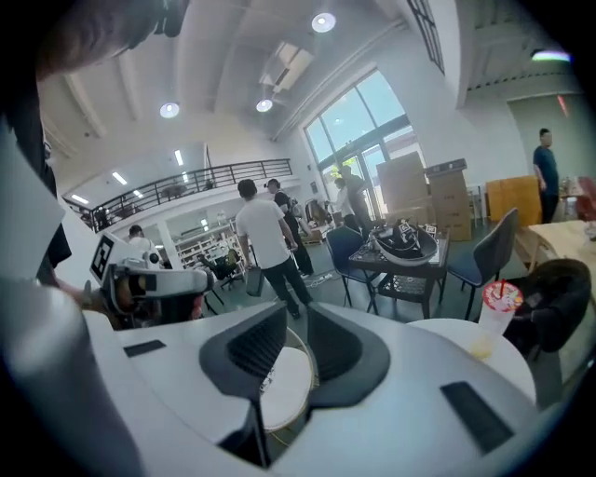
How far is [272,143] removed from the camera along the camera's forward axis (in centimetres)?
520.6

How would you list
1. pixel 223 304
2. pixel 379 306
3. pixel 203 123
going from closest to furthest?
pixel 379 306, pixel 223 304, pixel 203 123

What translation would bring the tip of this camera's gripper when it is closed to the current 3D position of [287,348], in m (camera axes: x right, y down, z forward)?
(-0.053, 0.539, 0.497)

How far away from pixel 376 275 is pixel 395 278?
180 mm

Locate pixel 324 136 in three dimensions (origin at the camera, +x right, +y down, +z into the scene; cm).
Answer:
(92.2, -353.7, 440.4)

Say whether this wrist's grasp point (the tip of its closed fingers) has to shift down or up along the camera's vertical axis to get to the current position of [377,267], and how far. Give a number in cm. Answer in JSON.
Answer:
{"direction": "down", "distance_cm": 15.6}

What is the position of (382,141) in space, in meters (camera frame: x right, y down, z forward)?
(2.272, -2.549, 3.065)

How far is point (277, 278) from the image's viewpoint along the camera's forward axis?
1.415m

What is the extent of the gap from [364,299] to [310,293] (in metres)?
0.762

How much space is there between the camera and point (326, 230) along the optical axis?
4.441 metres

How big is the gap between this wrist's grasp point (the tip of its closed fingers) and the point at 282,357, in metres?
0.726

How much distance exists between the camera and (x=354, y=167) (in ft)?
13.349

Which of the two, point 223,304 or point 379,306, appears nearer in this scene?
point 379,306

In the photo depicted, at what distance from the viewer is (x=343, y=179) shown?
2679mm

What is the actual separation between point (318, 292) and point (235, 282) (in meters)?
2.363

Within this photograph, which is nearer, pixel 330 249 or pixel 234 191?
pixel 330 249

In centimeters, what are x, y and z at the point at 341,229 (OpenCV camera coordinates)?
(44.9, -5.2, 144.6)

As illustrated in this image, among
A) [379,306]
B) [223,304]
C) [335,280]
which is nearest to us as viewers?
[379,306]

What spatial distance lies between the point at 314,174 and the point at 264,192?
6.591 ft

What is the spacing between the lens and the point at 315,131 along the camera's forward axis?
461.5 cm

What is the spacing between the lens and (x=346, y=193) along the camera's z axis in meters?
2.616

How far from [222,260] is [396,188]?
13.966 feet

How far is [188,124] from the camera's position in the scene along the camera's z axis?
3335 mm

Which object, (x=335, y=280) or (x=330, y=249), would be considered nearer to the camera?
(x=330, y=249)

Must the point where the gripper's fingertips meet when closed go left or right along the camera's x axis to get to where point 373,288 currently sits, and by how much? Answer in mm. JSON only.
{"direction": "right", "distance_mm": 600}

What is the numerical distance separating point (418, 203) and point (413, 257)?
182.7 cm

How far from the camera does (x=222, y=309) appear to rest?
209.2 centimetres
